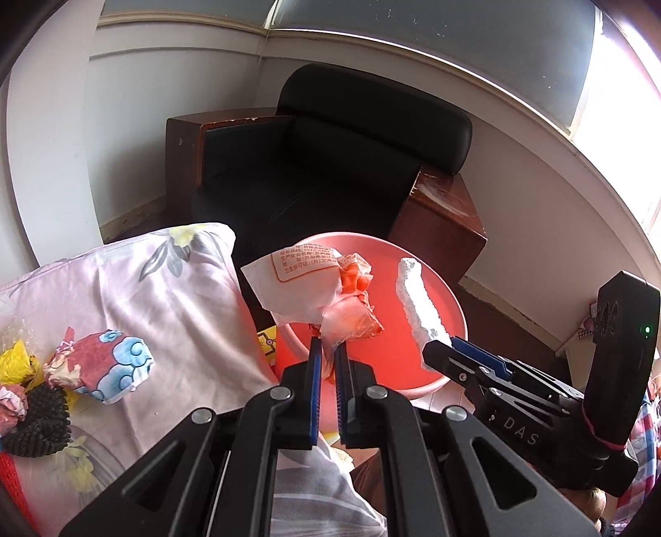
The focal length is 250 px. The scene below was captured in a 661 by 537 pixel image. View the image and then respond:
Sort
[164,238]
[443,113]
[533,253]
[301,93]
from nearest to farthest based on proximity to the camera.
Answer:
[164,238], [443,113], [301,93], [533,253]

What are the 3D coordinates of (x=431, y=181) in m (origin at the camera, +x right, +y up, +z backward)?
(0.269, 0.259, -0.592)

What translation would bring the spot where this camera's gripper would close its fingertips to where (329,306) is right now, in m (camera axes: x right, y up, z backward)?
(0.000, 0.022, 0.006)

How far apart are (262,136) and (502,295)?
139.2cm

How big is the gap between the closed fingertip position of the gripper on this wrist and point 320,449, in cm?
10.2

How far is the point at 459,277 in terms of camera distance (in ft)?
1.562

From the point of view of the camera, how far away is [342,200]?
0.782 meters

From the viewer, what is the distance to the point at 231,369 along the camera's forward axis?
189 millimetres

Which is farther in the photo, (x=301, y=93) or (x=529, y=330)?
(x=529, y=330)

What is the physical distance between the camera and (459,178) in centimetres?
84.4

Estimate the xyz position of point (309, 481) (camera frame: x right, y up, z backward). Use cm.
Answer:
(-1.4, -14.5, -14.2)

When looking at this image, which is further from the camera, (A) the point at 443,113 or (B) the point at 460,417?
(A) the point at 443,113

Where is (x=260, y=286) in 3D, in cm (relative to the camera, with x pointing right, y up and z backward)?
(-3.4, -0.3, -12.5)

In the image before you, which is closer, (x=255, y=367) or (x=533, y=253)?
(x=255, y=367)

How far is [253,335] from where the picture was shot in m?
0.224

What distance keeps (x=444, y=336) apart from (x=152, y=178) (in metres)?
1.285

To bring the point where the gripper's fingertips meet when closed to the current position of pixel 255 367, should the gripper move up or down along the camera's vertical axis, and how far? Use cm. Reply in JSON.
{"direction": "down", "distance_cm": 3.6}

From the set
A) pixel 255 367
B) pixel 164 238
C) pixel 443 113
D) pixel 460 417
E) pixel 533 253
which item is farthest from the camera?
pixel 533 253

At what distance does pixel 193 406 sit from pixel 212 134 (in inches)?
26.46

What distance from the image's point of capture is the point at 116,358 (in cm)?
14.3

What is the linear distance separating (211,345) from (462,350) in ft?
0.679

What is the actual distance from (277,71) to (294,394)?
1.526 metres

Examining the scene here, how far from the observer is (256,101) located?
118.4 cm

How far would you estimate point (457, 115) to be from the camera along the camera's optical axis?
73.1cm

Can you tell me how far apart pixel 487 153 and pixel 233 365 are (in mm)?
1169

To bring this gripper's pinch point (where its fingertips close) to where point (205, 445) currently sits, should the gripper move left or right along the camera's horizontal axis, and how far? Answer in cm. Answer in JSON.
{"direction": "left", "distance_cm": 3.4}

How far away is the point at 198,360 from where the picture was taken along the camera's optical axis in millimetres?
192
